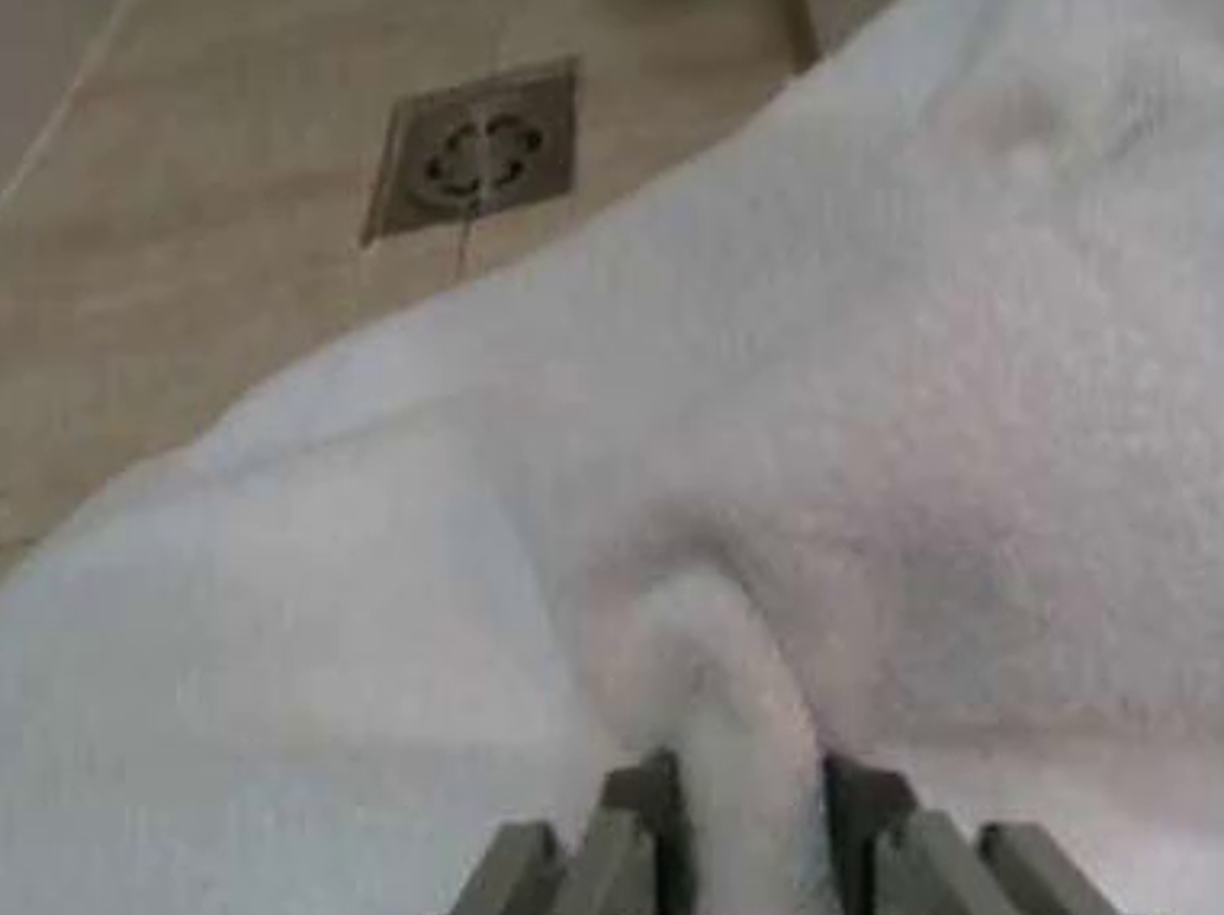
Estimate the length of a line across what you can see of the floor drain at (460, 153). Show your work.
True span ≈ 9.7 cm
Edges: (377, 176), (576, 123)
Span in pixels = sqrt((576 - 377)^2 + (176 - 123)^2) = 206 px
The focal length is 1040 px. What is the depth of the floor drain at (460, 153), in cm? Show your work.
Depth = focal length * true span / span in pixels = 1040 * 9.7 / 206 = 49.0 cm
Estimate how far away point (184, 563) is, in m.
0.27
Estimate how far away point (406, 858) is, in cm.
21.4
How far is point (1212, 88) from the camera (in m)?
0.22
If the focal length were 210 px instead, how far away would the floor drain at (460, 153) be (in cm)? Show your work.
Depth = focal length * true span / span in pixels = 210 * 9.7 / 206 = 9.9 cm
